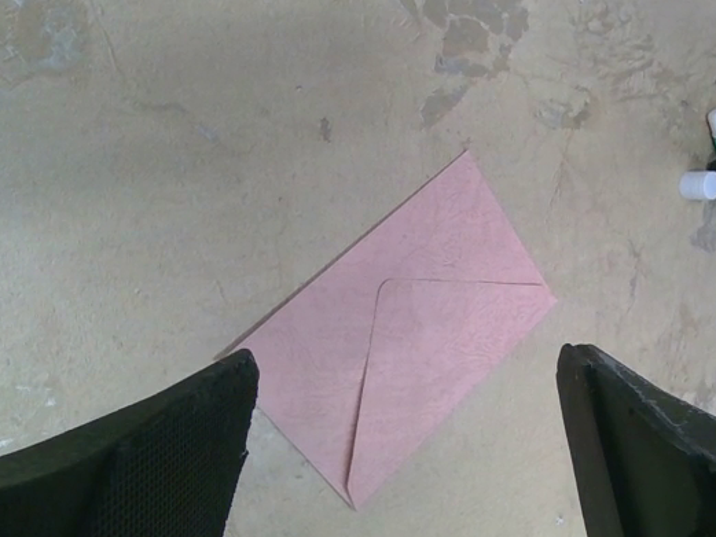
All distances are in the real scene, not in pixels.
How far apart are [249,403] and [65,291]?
0.14 meters

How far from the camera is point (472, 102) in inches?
12.17

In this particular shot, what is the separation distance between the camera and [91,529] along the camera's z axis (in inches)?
3.06

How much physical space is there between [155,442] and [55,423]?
7.19 inches

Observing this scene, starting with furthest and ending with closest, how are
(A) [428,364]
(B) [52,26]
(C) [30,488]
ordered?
(A) [428,364] → (B) [52,26] → (C) [30,488]

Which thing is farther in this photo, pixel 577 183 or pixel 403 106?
pixel 577 183

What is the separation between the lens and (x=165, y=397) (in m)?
0.11

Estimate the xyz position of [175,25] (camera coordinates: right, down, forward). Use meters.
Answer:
(-0.073, -0.098, 0.249)

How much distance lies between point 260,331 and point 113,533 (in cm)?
19.7

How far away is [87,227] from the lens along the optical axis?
0.25m

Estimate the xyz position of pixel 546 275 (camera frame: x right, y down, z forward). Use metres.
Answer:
(0.114, 0.004, 0.345)

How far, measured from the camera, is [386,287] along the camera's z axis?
0.987 ft

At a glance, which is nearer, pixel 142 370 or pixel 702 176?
pixel 142 370

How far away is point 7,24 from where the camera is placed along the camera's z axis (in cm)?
22.8

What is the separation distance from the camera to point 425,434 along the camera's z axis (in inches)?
12.67

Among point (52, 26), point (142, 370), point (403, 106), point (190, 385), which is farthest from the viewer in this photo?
point (403, 106)

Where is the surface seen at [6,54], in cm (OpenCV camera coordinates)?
(-12.4, -7.7, 22.9)

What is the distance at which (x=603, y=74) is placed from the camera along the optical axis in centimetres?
34.5

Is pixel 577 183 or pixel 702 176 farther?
pixel 702 176

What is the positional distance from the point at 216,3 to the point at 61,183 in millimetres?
95

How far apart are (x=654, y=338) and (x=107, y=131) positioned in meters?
0.36

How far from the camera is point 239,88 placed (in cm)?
26.2

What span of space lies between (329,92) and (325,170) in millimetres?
36
